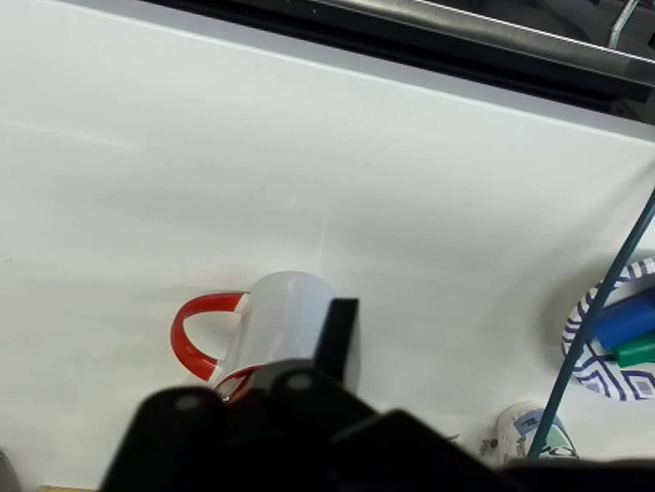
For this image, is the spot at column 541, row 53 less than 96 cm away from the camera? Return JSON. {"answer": true}
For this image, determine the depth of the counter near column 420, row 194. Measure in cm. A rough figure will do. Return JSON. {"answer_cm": 44}
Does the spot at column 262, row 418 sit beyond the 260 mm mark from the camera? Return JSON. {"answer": false}
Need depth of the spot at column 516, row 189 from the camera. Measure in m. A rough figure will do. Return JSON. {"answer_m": 0.44}
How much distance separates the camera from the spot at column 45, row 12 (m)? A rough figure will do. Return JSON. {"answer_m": 0.40}
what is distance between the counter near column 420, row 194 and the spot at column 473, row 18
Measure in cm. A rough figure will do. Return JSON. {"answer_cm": 15}
